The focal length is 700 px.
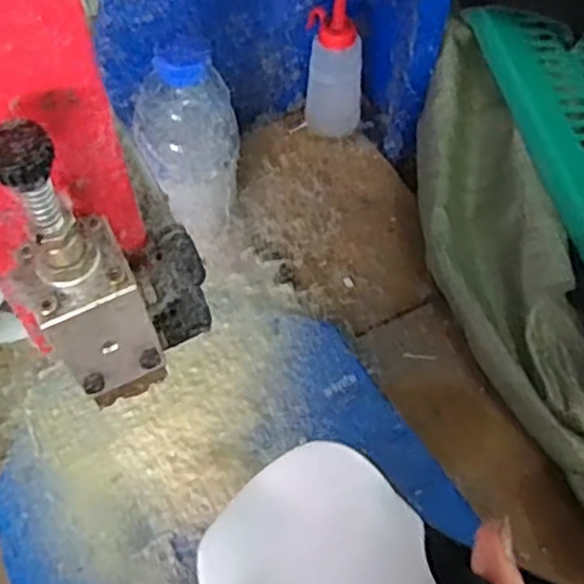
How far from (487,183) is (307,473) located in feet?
1.022

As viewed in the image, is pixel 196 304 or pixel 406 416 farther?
pixel 406 416

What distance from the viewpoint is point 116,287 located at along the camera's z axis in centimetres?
22.8

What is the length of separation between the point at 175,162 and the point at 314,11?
0.620ft

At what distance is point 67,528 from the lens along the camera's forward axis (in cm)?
48.4

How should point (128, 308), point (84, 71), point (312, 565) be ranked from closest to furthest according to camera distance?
point (84, 71) < point (128, 308) < point (312, 565)

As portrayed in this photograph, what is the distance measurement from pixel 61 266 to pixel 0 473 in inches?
13.75

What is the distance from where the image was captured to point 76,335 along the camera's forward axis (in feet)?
0.776

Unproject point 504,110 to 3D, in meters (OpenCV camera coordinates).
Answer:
(0.165, -0.143, 0.570)

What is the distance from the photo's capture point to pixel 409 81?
0.599 metres

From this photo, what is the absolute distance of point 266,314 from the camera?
0.577 m

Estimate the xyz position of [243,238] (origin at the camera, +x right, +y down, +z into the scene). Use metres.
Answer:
(-0.045, -0.047, 0.619)

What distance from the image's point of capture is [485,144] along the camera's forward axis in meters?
0.574

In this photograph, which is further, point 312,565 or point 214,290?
point 214,290

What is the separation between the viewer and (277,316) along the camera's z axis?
1.892ft

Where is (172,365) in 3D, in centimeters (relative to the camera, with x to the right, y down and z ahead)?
(-9.6, 5.8, 55.1)

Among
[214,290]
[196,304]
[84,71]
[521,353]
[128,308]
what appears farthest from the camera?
[214,290]

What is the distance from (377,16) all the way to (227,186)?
203 mm

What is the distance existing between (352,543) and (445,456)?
7.86 inches

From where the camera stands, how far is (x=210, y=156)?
1.784ft

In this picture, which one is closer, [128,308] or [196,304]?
[128,308]

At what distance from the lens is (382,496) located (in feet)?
1.128

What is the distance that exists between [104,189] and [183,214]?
1.178ft
